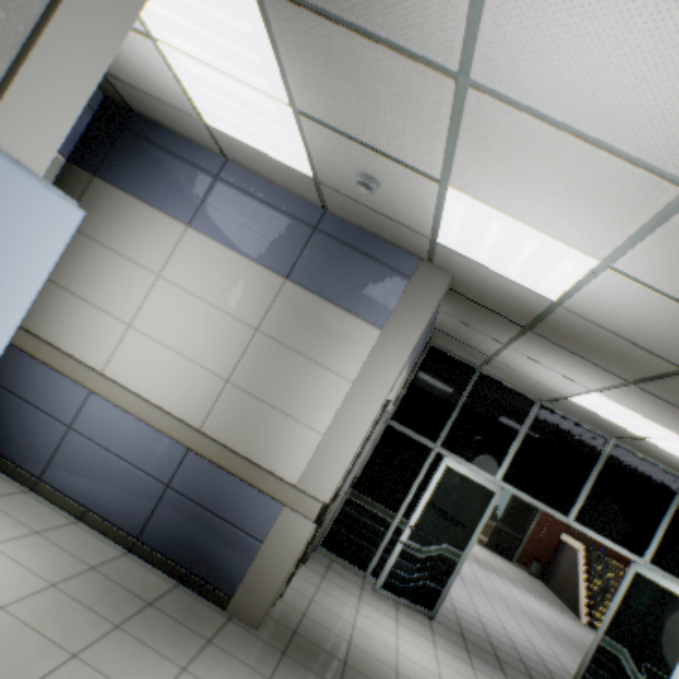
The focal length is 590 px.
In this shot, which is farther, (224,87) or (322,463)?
(322,463)

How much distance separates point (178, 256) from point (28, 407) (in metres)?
1.83

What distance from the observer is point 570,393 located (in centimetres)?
665

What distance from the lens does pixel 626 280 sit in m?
3.29

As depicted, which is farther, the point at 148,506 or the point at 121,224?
the point at 121,224

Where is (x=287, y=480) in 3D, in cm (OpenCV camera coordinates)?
(-42, 117, 481)

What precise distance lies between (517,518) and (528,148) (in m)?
19.8

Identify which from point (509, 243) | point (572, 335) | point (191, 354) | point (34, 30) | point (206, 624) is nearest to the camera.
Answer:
point (34, 30)

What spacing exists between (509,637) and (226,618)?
6201mm

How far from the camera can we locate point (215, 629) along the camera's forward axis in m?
4.29

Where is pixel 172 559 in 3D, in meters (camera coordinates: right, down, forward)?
(-1.36, 1.82, 4.80)

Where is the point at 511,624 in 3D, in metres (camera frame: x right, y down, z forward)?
(3.01, 5.00, 9.99)

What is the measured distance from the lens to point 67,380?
202 inches

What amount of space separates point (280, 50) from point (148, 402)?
3058mm

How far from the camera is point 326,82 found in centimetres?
307

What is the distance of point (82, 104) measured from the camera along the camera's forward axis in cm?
203

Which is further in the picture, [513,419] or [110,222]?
[513,419]

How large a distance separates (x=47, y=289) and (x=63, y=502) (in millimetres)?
1845

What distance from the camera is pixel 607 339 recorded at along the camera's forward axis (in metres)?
4.35

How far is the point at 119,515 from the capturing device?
4905mm

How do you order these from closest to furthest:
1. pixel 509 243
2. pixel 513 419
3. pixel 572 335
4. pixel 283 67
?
pixel 283 67 < pixel 509 243 < pixel 572 335 < pixel 513 419

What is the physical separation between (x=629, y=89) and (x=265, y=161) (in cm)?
326

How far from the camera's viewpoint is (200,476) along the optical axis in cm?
489
